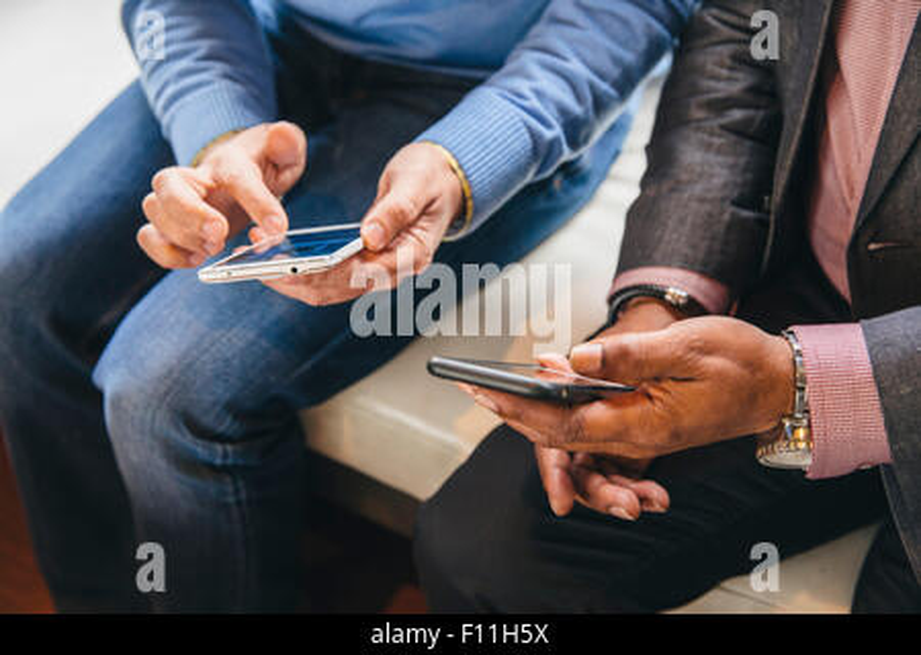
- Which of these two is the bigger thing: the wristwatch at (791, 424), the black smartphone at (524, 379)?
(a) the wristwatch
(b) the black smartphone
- (b)
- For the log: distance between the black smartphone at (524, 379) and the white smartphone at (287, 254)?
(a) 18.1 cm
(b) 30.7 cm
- (a)
